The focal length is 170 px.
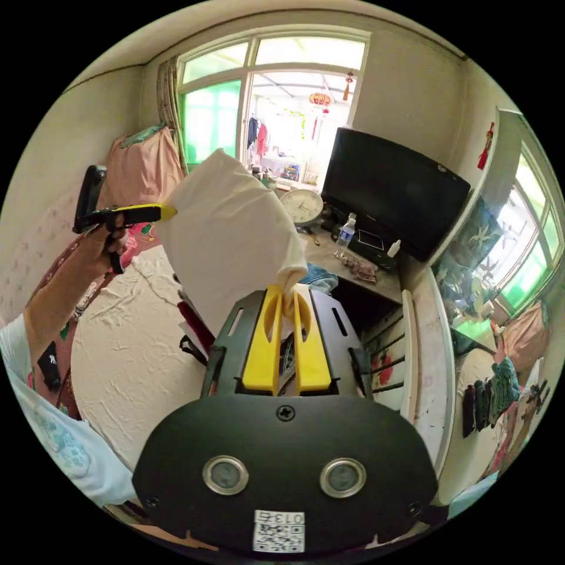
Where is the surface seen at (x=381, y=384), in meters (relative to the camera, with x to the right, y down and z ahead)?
(0.459, 0.449, 0.620)

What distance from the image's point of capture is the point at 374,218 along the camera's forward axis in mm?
807

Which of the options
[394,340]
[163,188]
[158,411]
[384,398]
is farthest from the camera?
[163,188]

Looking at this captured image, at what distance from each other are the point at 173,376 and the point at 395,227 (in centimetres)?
118.8

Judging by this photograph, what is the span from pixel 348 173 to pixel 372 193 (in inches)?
7.27

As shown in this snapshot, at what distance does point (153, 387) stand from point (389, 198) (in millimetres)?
1296

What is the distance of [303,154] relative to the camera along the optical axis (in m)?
2.872

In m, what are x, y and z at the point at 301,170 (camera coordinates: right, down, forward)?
(0.378, -2.518, 3.024)

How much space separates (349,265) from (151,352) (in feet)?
3.158

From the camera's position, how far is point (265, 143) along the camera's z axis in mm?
2771

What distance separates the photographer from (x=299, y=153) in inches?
113.44

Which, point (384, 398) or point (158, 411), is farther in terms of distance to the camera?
point (384, 398)

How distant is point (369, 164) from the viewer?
654 millimetres

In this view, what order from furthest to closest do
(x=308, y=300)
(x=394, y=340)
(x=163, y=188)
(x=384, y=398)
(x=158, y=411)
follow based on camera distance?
(x=163, y=188) > (x=394, y=340) > (x=384, y=398) > (x=158, y=411) > (x=308, y=300)

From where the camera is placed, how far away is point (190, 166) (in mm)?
1280

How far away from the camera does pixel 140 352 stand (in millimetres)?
441

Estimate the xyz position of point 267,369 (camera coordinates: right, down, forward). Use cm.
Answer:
(-0.7, 3.4, 6.4)

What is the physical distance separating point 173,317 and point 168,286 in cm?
16.7

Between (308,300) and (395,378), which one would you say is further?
(395,378)

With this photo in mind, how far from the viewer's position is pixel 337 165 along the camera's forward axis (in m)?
0.782

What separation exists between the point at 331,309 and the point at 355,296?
820 mm

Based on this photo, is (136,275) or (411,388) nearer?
(411,388)

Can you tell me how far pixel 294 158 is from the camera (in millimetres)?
2983
